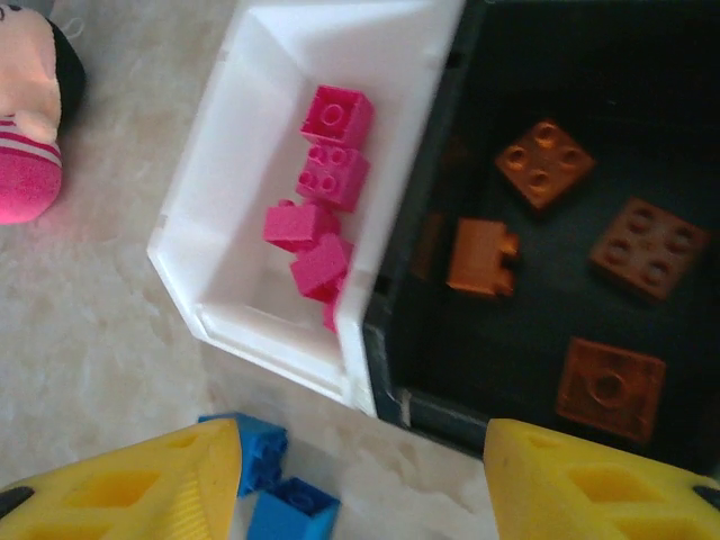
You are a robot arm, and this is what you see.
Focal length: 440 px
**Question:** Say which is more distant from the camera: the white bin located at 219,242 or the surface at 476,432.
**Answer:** the white bin located at 219,242

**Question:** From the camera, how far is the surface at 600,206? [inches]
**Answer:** ~8.1 inches

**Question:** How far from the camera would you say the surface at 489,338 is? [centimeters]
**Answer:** ~21.5 centimeters

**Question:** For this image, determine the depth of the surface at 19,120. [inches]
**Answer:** ~13.6 inches

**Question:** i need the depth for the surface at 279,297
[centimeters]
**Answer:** ~27.1 centimeters

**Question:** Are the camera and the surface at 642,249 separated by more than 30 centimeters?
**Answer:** no

